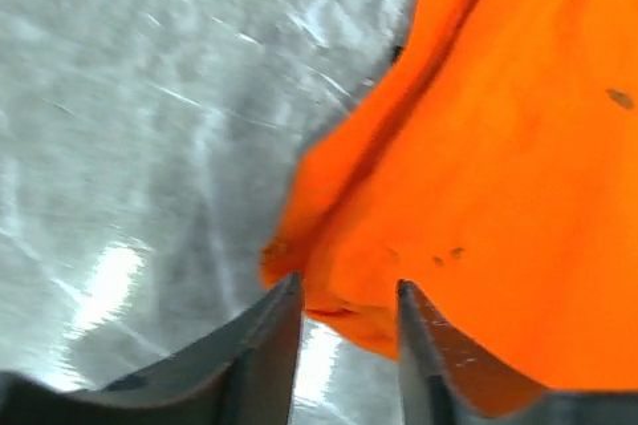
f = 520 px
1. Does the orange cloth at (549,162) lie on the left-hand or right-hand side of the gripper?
Right.
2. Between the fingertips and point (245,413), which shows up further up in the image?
The fingertips.
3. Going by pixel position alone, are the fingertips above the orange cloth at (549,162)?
No.
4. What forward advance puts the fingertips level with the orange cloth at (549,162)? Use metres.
0.094 m.
